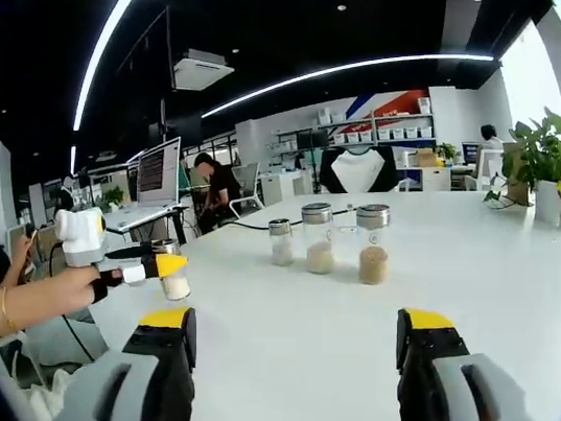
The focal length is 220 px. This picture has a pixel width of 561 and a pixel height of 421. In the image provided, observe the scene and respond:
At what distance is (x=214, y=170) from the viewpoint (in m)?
2.148

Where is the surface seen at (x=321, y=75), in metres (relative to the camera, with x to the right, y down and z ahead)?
(0.829, -2.910, 4.049)

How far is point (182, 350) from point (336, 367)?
7.08 inches

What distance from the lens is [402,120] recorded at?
13.081ft

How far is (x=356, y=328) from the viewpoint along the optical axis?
231 mm

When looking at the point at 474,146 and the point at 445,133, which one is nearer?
the point at 474,146

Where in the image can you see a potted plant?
[550, 162]

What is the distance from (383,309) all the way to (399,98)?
5.217 metres

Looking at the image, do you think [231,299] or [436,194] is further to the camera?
[436,194]

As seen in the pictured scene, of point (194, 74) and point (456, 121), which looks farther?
point (456, 121)

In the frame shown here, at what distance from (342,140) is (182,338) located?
532.3cm

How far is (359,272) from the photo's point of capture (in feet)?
1.104

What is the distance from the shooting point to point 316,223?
0.364m

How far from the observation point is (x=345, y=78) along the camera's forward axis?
4118mm

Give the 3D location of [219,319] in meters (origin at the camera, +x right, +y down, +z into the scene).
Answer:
(-0.092, 0.160, 0.290)

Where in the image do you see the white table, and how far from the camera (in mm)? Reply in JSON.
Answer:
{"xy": [309, 349], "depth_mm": 213}

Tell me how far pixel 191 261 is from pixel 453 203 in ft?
3.005

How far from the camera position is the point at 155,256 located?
0.256 metres

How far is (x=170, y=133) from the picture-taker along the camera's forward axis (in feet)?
5.898
